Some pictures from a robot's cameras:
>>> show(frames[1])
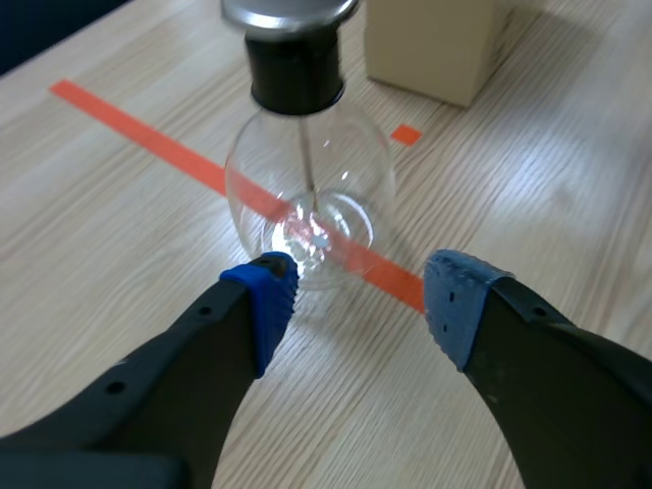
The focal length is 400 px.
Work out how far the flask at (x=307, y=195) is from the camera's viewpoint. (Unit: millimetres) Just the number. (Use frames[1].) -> 184
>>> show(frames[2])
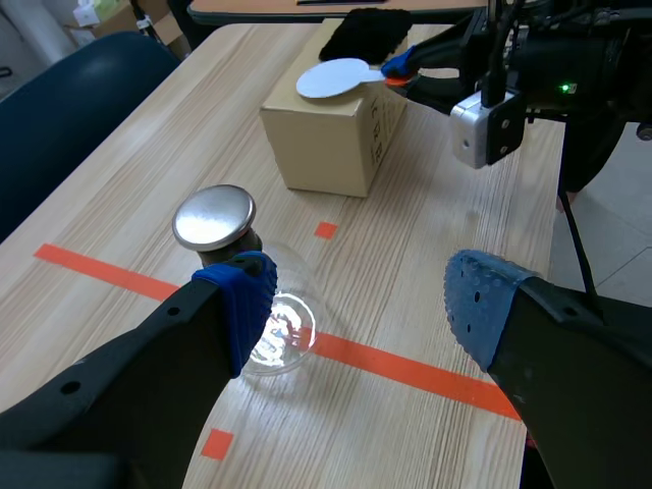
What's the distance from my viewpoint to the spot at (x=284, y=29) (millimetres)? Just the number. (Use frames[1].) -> 127
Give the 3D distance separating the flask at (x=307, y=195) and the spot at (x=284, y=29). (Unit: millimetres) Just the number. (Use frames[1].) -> 73
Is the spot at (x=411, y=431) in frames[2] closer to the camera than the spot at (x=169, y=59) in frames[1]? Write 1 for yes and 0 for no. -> 1
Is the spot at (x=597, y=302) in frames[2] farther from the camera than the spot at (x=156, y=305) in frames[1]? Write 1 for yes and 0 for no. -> 1
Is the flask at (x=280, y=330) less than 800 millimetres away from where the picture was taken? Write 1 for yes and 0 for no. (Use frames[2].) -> 1
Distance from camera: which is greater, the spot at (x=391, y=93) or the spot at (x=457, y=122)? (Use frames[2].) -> spot at (x=391, y=93)
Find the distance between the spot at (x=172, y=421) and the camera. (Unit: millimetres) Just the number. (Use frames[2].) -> 89
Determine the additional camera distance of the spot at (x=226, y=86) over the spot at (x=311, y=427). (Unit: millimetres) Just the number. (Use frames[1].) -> 150
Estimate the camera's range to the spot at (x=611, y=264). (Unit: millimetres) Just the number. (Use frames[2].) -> 1133
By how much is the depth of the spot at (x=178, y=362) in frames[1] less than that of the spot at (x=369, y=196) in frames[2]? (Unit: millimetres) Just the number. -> 339
